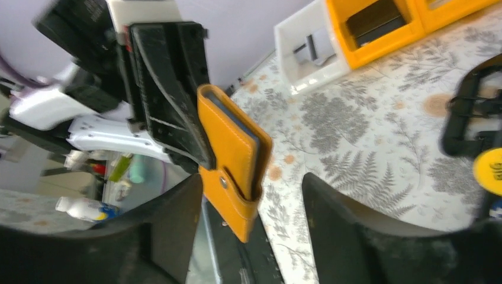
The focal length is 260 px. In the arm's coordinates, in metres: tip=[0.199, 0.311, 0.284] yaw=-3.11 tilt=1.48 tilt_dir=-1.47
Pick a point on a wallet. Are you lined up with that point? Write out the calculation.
Wallet: at (239, 140)
Spot straight below the gripper: (382, 251)
Gap right in the image ≈ 0.000 m
Gap up in the image ≈ 0.019 m
Image right, in the arm's axes = (cos(yaw), sin(yaw)) = (cos(-3.11), sin(-3.11)) = (-1.000, -0.032)
Image up, in the arm's axes = (-sin(yaw), cos(yaw)) = (0.032, -1.000)
Move = gap right × image right + gap up × image up = 0.000 × (-1.000, -0.032) + 0.019 × (0.032, -1.000) = (0.001, -0.019) m
Goal = tip + move = (0.199, 0.311) + (0.001, -0.019) = (0.200, 0.292) m
Length of the move = √(0.001² + (-0.019)²) = 0.019 m
Lined up (within 0.02 m)? 0.019 < 0.02, so yes
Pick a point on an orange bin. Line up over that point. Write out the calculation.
Orange bin: at (440, 16)
Spot straight below the gripper: (382, 251)
Gap right in the image ≈ 0.178 m
Gap up in the image ≈ 0.304 m
Image right, in the arm's axes = (cos(yaw), sin(yaw)) = (cos(-3.11), sin(-3.11)) = (-1.000, -0.032)
Image up, in the arm's axes = (-sin(yaw), cos(yaw)) = (0.032, -1.000)
Move = gap right × image right + gap up × image up = 0.178 × (-1.000, -0.032) + 0.304 × (0.032, -1.000) = (-0.168, -0.310) m
Goal = tip + move = (0.199, 0.311) + (-0.168, -0.310) = (0.031, 0.001) m
Length of the move = √((-0.168)² + (-0.310)²) = 0.353 m
Already lined up (within 0.02 m)? 0.353 ≥ 0.02, so no
